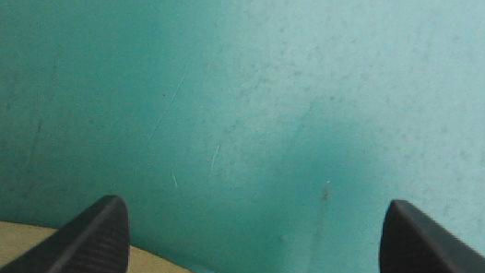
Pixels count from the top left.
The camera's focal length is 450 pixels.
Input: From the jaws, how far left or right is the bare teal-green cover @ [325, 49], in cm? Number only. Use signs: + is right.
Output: 4.4
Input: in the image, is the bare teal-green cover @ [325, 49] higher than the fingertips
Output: yes
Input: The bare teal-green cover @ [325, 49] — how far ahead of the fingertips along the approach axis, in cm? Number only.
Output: 17.0
